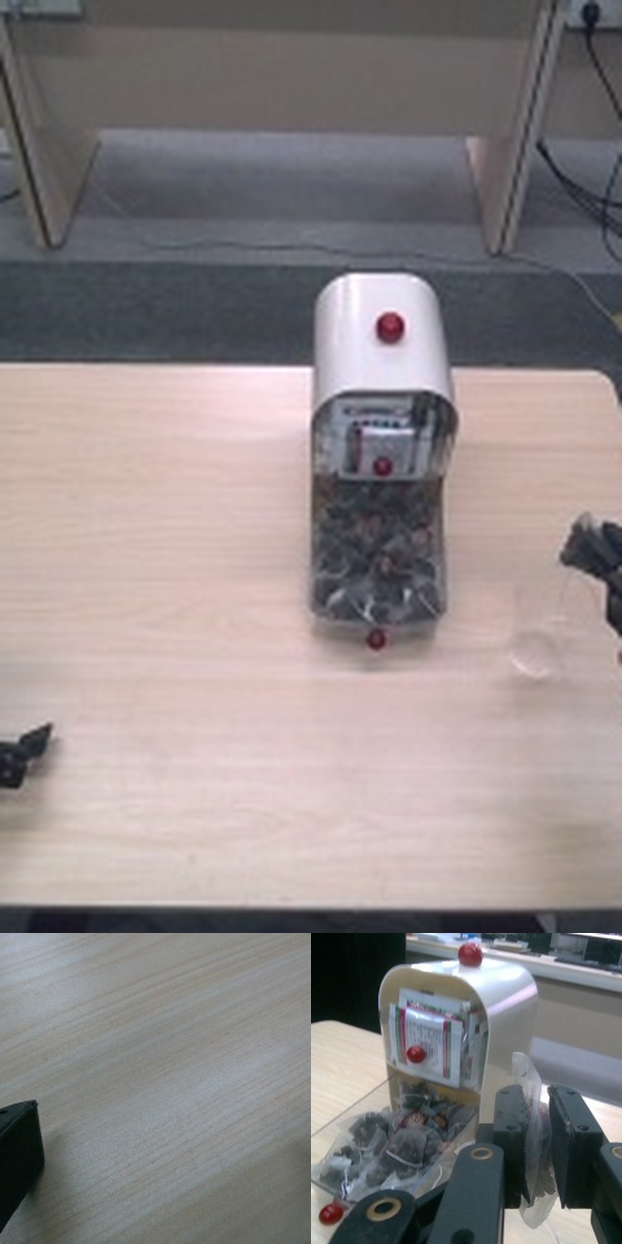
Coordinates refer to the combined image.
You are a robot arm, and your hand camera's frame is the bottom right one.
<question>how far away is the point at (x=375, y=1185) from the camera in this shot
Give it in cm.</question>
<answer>25.5cm</answer>
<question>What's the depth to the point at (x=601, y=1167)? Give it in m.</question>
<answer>0.065m</answer>
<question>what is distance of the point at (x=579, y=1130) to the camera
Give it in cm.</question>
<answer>7.1cm</answer>
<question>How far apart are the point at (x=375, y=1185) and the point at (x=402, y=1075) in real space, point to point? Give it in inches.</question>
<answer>5.3in</answer>
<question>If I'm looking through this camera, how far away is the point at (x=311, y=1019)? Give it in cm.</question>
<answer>121.3cm</answer>
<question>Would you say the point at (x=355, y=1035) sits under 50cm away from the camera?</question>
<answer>no</answer>
